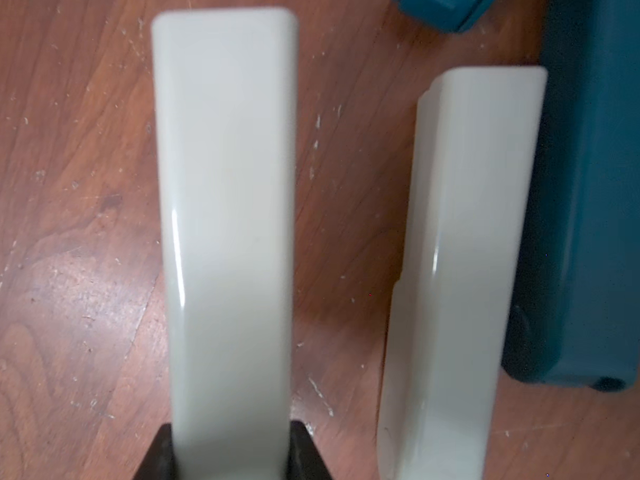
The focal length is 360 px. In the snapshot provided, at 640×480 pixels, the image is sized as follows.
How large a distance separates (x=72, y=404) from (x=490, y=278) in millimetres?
181

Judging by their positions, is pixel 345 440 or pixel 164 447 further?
pixel 345 440

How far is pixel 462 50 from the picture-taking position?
0.487 ft

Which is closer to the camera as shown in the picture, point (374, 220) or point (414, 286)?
point (414, 286)

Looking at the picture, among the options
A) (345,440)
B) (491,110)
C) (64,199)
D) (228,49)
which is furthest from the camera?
(345,440)

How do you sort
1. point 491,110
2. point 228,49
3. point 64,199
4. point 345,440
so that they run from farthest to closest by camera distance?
point 345,440 → point 64,199 → point 491,110 → point 228,49

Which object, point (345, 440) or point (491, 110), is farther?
point (345, 440)

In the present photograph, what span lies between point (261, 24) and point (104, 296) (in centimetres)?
13.3

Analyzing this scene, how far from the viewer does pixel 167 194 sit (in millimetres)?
62

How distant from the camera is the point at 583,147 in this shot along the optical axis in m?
0.123

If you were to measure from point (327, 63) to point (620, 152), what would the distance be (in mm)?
93

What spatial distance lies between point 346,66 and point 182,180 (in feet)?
0.340

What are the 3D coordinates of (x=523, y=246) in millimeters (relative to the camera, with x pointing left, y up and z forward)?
(-67, -2, 140)

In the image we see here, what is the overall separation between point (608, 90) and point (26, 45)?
208mm

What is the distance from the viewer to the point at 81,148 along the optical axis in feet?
0.449

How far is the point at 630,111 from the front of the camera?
0.122 metres

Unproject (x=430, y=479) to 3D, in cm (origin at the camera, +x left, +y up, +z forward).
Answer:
(-3.5, -7.5, 12.9)

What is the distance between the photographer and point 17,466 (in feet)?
0.486

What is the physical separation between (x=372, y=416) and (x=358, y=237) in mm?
74

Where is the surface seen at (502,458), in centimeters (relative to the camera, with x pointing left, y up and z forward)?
(-7.4, -8.6, 16.9)

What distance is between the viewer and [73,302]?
14.3 centimetres

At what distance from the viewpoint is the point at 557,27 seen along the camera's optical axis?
137mm

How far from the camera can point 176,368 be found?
6.6 centimetres
